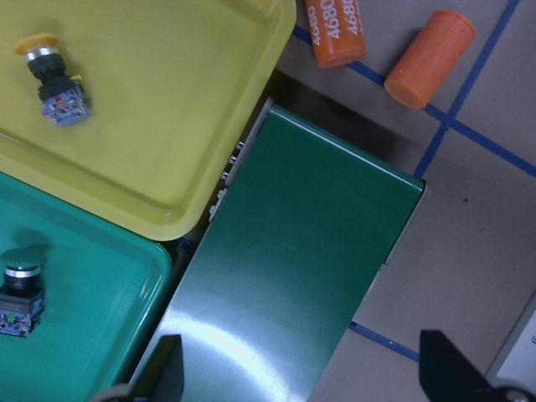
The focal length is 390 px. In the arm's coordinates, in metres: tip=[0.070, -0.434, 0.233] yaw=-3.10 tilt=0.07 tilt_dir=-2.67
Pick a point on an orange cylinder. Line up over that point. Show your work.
Orange cylinder: pixel (438, 46)
Going straight down, the gripper lands at: (271, 253)
Offset right in the picture ≈ 0.155 m
Offset up in the picture ≈ 0.178 m
Picture right, in the arm's axes = (cos(yaw), sin(yaw)) = (cos(-3.10), sin(-3.10)) = (-0.999, -0.042)
Picture up, in the arm's axes = (-sin(yaw), cos(yaw)) = (0.042, -0.999)
Move = offset right × picture right + offset up × picture up = 0.155 × (-0.999, -0.042) + 0.178 × (0.042, -0.999) = (-0.147, -0.184) m
Goal = tip + move = (0.070, -0.434) + (-0.147, -0.184) = (-0.077, -0.618) m
Distance to move = √((-0.147)² + (-0.184)²) = 0.236 m
Lined up already (within 0.02 m)? 0.236 ≥ 0.02, so no
